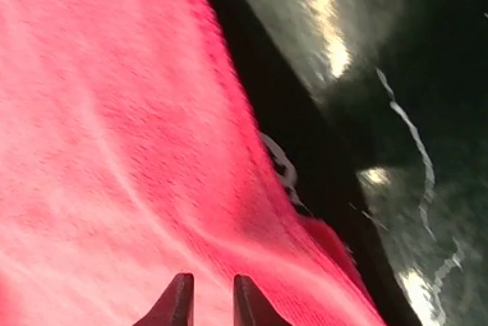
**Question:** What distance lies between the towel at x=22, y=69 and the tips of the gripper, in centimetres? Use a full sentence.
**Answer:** Distance from the claw tips to the towel is estimated at 10.9 cm.

